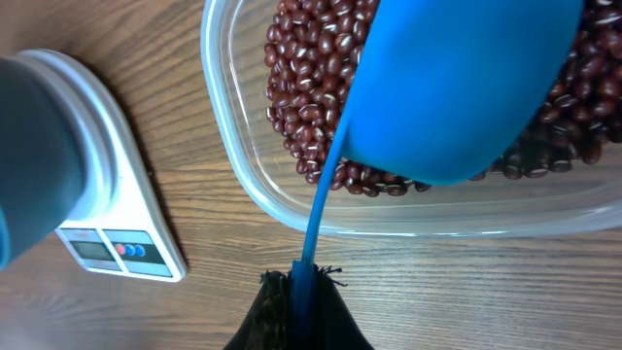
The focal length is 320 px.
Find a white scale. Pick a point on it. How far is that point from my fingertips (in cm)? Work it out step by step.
Where the fingertips would meet: pixel (307, 289), depth ~ 9.5 cm
White scale: pixel (115, 234), depth ~ 29.4 cm
Ahead = object depth - fingertip depth = 29.4 - 9.5 = 19.9 cm
Right of the fingertips ~ -18.1 cm
Down from the fingertips ~ 2.2 cm
Straight-line distance = sqrt(ahead**2 + right**2 + down**2) = sqrt(19.9**2 + (-18.1)**2 + 2.2**2) = 27.0 cm
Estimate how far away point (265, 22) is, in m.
0.188
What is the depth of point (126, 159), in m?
0.249
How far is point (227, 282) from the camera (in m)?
0.287
